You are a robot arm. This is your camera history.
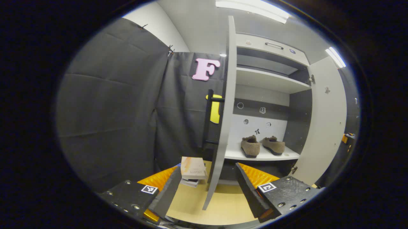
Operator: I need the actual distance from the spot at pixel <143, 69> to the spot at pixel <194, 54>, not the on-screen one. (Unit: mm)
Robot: About 718mm.
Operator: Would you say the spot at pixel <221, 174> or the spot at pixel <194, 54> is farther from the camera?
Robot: It would be the spot at pixel <194, 54>.
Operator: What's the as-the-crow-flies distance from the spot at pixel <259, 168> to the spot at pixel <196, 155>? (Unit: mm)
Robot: approx 679mm
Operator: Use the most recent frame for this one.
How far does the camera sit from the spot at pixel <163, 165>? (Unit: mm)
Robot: The camera is 1018mm from the spot at pixel <163, 165>.
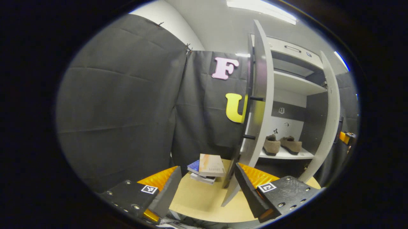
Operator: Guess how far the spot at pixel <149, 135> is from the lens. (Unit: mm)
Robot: Roughly 748mm.
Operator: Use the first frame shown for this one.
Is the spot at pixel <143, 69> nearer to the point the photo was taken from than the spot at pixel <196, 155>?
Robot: Yes.
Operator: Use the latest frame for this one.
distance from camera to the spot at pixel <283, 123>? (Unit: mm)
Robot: Estimated at 590mm.
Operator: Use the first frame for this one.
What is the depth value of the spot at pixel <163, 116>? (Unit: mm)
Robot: I'd estimate 998mm.
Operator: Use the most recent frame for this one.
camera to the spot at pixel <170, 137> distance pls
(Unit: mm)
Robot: It's 993mm away.
